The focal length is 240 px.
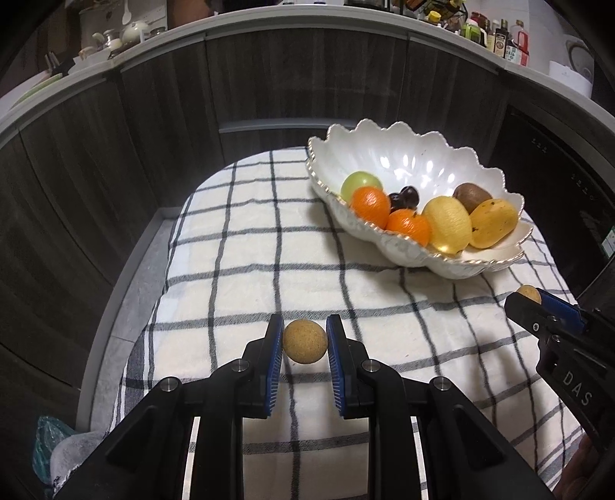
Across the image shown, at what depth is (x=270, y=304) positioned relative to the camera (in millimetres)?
199

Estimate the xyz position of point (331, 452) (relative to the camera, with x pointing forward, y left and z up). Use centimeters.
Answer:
(12.3, -1.8, -13.0)

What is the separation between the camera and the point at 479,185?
0.270 meters

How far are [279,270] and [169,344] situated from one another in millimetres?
122

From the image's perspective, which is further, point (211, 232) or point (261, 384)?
point (211, 232)

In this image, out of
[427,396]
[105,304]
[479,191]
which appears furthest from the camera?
[105,304]

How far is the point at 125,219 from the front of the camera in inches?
27.72

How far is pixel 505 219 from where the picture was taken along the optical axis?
0.187 metres

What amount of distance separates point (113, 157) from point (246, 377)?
92.3 centimetres

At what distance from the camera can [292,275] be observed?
0.218 metres

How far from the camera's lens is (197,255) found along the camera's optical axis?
0.234 meters

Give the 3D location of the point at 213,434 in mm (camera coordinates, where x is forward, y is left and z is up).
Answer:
(44, 23, -43)

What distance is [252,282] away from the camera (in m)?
0.214

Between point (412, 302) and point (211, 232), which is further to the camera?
point (211, 232)

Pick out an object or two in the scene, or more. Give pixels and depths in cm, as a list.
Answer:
- small round tan fruit (305,341): 10.5 cm
- checked cloth (238,239): 24.8 cm

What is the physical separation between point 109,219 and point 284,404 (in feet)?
2.815

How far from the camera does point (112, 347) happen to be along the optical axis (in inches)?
23.69

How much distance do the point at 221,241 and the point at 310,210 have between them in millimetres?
110
